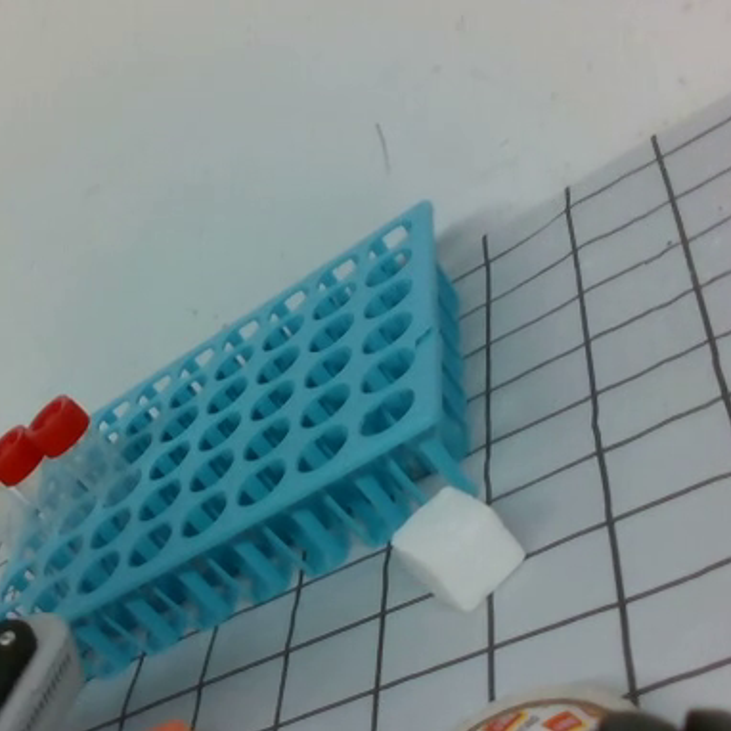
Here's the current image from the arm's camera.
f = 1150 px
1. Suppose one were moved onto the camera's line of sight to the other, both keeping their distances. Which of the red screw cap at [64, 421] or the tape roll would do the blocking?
the tape roll
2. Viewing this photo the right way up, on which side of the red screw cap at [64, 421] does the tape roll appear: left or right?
right
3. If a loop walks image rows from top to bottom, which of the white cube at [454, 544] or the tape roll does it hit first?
the white cube
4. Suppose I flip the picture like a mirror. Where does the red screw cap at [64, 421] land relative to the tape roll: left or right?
right
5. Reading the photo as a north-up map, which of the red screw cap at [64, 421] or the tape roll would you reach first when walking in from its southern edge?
the tape roll
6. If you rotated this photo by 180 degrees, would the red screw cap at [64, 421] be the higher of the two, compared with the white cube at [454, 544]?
no
